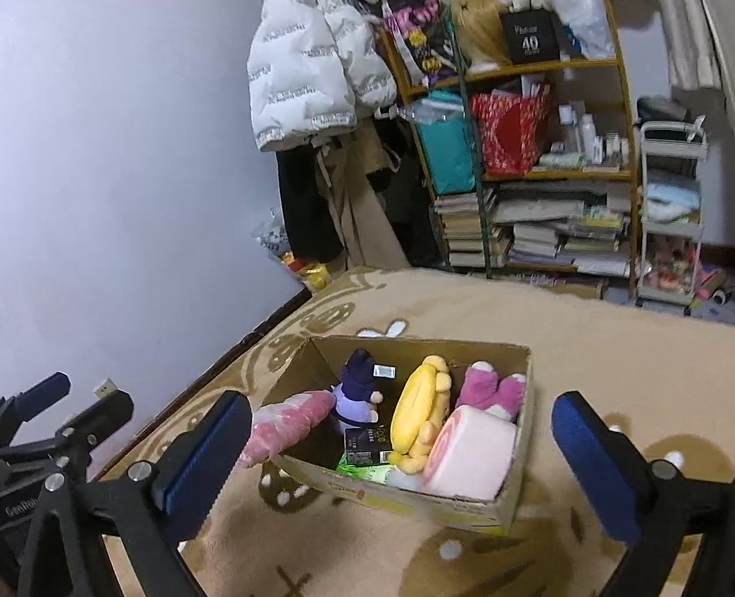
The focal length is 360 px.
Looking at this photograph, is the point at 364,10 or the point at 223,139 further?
the point at 223,139

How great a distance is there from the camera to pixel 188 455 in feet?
0.24

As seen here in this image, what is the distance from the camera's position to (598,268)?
959mm

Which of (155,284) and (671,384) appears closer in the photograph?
(671,384)

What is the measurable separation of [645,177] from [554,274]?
18.78 inches

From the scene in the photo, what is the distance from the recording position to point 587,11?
1.829ft

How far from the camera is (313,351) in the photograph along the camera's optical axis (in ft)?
1.33

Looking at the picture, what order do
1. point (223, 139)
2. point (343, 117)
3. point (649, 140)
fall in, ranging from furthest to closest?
point (223, 139) → point (343, 117) → point (649, 140)

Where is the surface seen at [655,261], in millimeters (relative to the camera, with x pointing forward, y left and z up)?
(892, -939, 120)

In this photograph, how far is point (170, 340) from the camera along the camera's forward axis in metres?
1.21

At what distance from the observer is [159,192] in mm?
1092

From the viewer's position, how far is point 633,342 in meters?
0.36

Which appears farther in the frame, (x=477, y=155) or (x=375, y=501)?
(x=477, y=155)

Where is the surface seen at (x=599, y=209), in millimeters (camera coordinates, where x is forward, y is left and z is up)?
(919, -714, 277)

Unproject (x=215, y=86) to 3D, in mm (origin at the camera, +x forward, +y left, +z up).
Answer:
(1128, 614, 810)

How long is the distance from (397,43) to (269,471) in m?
1.12

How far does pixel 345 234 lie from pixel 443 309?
82.0 centimetres

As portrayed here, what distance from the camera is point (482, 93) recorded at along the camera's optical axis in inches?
34.85

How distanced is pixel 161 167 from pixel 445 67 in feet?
3.34

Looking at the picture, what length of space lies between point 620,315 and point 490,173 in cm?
72.6

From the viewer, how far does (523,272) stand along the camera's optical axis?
1.16m

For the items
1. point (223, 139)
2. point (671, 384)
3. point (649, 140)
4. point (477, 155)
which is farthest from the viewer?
point (223, 139)

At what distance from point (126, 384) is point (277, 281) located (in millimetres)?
764
